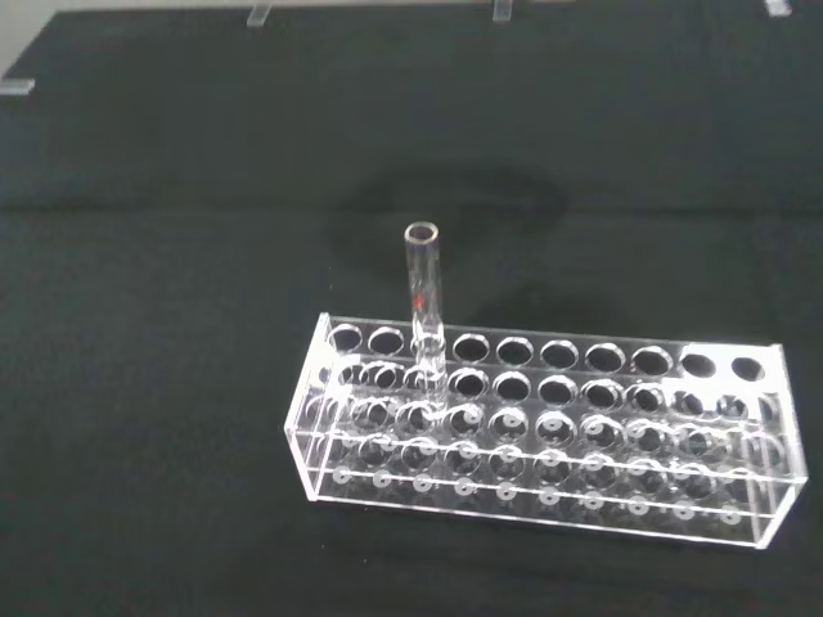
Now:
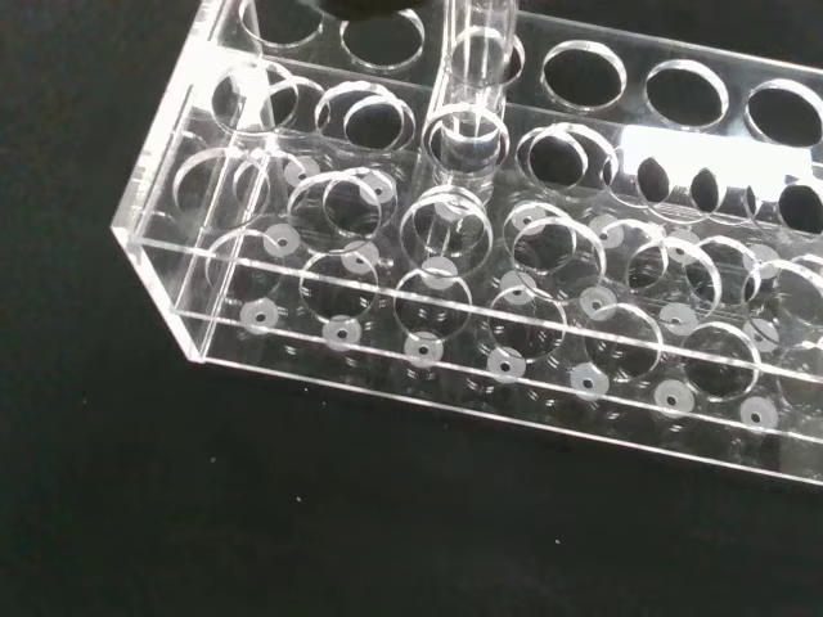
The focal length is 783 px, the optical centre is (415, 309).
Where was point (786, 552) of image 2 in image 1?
[612, 568]
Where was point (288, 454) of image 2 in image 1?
[360, 539]
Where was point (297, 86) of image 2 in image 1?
[352, 366]
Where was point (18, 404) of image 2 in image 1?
[231, 527]
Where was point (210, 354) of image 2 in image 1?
[319, 493]
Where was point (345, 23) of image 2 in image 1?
[370, 338]
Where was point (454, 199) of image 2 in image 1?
[428, 407]
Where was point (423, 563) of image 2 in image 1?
[428, 586]
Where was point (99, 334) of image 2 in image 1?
[267, 491]
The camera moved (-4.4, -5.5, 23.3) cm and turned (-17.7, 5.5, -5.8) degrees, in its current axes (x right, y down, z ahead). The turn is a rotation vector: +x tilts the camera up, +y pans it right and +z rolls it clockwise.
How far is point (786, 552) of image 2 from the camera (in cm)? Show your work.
Match in image 1: (612, 568)
Lens distortion: small
Corrected for the turn = (612, 568) rotated by (17.7, -5.5, 5.8) degrees = (512, 329)
Shift in x = 512 − 786 = -274 px
Pixels from centre = 512 − 415 = 97 px
Depth = (focal length × move right − pixels from centre × move ahead) / shift = (783 × (-4.4) − 97 × 23.3) / (-274) = (-3445.2 − 2260.1) / (-274) = -5705.3 / (-274) = 20.8 cm
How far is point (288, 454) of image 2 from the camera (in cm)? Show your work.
Match in image 1: (360, 539)
Lens distortion: small
Corrected for the turn = (360, 539) rotated by (17.7, -5.5, 5.8) degrees = (277, 282)
Shift in y = 282 − 454 = -172 px
Pixels from centre = 282 − 309 = -27 px
Depth = (focal length × move down − pixels from centre × move ahead) / shift = (783 × (-5.5) − (-27) × 23.3) / (-172) = (-4306.5 − (-629.1)) / (-172) = -3677.4 / (-172) = 21.4 cm
